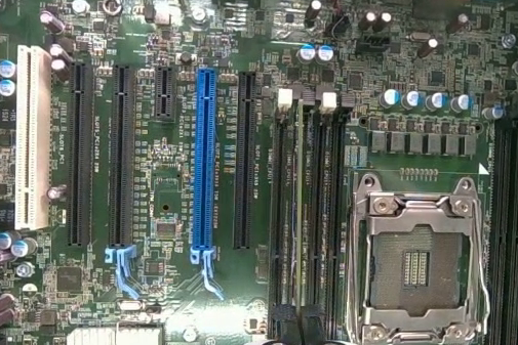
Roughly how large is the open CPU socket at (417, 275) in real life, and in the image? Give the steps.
Physical size ≈ 8.4 cm
Edges: (415, 344), (421, 193)
Size in the image = √((421 − 415)² + (344 − 193)²) = 151 px
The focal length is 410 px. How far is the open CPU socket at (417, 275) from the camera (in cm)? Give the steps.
Distance = focal length × physical size / size in the image = 410 × 8.4 / 151 = 22.8 cm
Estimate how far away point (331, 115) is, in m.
0.204
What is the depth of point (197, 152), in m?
0.202
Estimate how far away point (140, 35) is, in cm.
20.5
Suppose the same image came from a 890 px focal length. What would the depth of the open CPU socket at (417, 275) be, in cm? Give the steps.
Distance = focal length × physical size / size in the image = 890 × 8.4 / 151 = 49.5 cm
